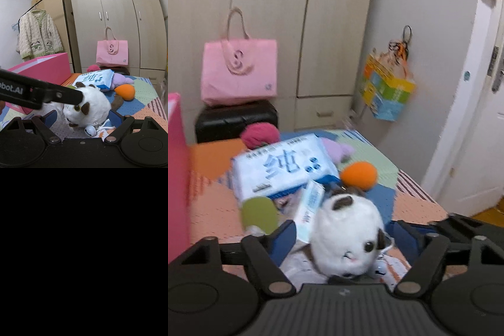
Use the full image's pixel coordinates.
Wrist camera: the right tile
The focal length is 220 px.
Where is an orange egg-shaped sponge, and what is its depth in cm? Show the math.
Pixel: (359, 175)
Edges: (342, 170), (377, 180)
Apparent size = sqrt((377 - 342)^2 + (180 - 170)^2) = 36 px
Actual size: about 5.0 cm
Depth = focal length * actual size / apparent size = 220 * 5.0 / 36 = 30.6 cm
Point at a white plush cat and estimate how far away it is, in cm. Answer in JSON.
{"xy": [346, 235], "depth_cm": 16.5}
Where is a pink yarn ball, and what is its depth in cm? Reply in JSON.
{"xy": [260, 134], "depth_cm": 28.8}
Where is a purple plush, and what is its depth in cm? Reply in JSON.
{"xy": [337, 150], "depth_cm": 32.2}
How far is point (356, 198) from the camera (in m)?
0.187
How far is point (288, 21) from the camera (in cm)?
80.3
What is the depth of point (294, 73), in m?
0.978
